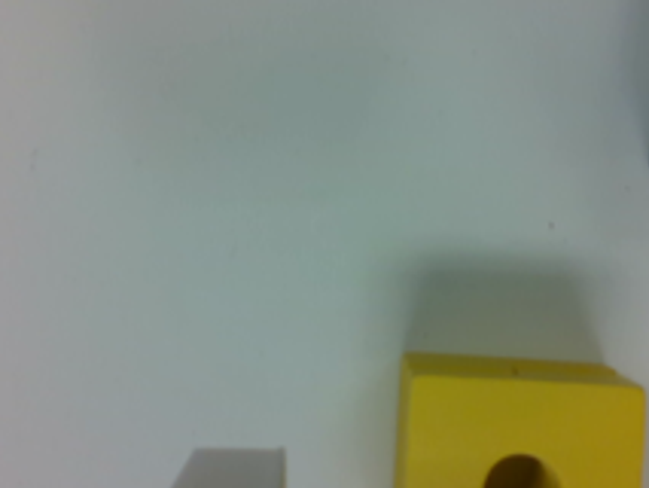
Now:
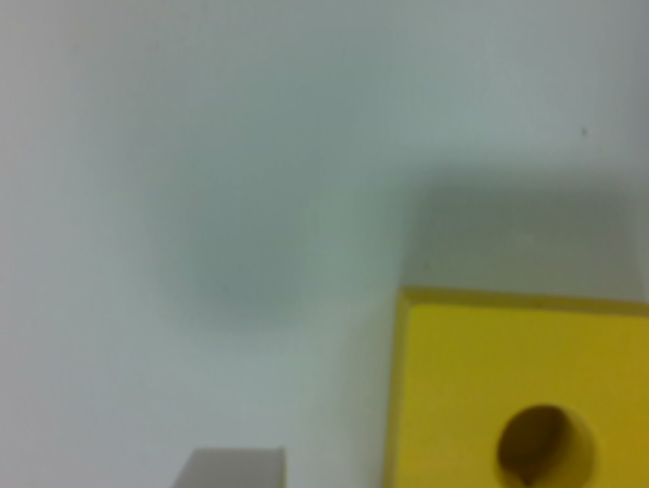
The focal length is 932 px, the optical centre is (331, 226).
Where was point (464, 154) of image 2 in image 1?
[454, 243]
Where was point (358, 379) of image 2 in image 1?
[369, 429]
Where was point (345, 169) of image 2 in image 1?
[357, 257]
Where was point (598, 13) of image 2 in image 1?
[561, 129]
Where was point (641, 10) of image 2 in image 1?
[596, 126]
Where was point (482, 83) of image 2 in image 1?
[468, 186]
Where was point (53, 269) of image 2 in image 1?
[118, 342]
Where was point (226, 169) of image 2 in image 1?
[260, 258]
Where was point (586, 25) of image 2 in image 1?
[552, 139]
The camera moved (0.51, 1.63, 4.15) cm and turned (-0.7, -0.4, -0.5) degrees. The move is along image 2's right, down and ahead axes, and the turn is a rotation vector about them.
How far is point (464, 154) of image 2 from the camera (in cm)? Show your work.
Match in image 1: (454, 243)
Lens distortion: small
Without the rotation = (454, 243) rotated by (0.7, 0.4, 0.5) degrees = (461, 233)
Parallax in y = 233 − 154 = 79 px
Pixels from centre = 233 − 226 = 7 px
Depth = (focal length × move down − pixels from centre × move ahead) ÷ parallax = (932 × 1.63 − 7 × 4.15) ÷ 79 = (1519.16 − 29.05) ÷ 79 = 1490.11 ÷ 79 = 18.9 cm
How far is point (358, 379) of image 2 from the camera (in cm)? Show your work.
Match in image 1: (369, 429)
Lens distortion: small
Without the rotation = (369, 429) rotated by (0.7, 0.4, 0.5) degrees = (374, 418)
Parallax in y = 418 − 379 = 39 px
Pixels from centre = 418 − 226 = 192 px
Depth = (focal length × move down − pixels from centre × move ahead) ÷ parallax = (932 × 1.63 − 192 × 4.15) ÷ 39 = (1519.16 − 796.8) ÷ 39 = 722.36 ÷ 39 = 18.5 cm
